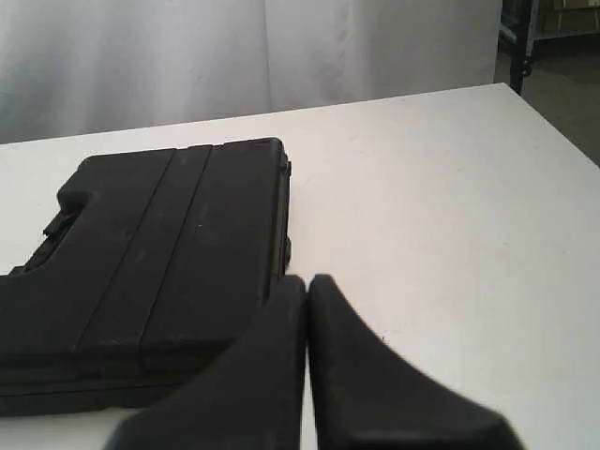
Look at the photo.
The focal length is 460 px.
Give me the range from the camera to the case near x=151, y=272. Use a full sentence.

The range from the camera to the case near x=151, y=272 is 320 mm.

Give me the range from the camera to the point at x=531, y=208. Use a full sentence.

The range from the camera to the point at x=531, y=208 is 421 mm.

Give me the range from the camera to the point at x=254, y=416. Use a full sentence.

The range from the camera to the point at x=254, y=416 is 56 mm.

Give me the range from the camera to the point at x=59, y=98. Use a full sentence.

The range from the camera to the point at x=59, y=98 is 789 mm.

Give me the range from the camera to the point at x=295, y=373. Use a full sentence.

The range from the camera to the point at x=295, y=373 is 71 mm.

